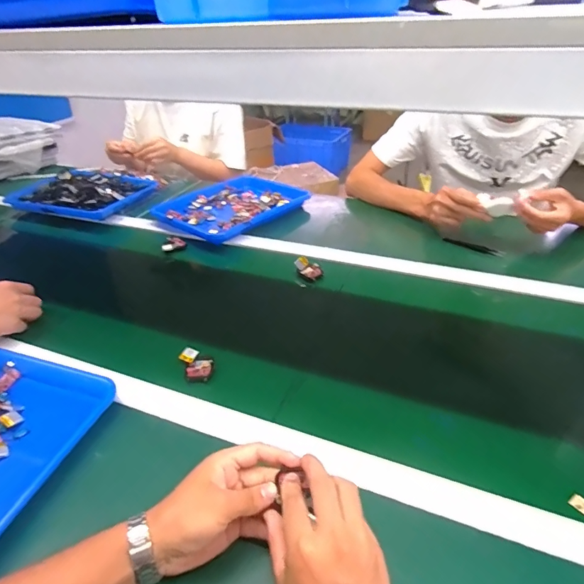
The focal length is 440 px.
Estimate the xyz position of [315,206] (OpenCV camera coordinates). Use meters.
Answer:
(0.055, -0.211, 1.055)

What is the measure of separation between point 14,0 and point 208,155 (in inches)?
34.18

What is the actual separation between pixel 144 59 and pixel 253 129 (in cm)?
238.4

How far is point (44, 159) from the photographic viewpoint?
131.6 cm

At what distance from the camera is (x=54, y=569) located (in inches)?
13.36

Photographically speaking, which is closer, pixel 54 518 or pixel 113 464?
pixel 54 518

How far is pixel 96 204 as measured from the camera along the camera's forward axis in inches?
39.08

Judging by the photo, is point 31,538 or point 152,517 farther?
point 31,538

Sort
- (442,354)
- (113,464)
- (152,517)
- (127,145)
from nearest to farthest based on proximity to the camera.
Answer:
(152,517)
(113,464)
(442,354)
(127,145)

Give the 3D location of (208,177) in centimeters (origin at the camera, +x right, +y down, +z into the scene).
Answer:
(-25.4, -34.9, 128.6)

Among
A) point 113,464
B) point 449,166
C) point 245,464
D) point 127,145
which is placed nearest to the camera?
point 245,464

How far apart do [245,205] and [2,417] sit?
2.137 ft

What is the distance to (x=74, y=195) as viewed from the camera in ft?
3.29

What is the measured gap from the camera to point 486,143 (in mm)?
981

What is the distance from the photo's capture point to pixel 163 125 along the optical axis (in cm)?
126.2

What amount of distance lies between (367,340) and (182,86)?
75.9 centimetres

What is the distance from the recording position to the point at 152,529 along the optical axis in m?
0.36

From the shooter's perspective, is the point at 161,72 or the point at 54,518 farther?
the point at 54,518

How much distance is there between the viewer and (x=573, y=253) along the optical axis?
887 millimetres

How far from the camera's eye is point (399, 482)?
0.47 m

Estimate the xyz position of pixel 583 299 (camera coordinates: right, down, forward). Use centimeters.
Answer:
(47.7, 0.9, 74.4)

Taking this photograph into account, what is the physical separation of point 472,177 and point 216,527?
939mm

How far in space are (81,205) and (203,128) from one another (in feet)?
1.42
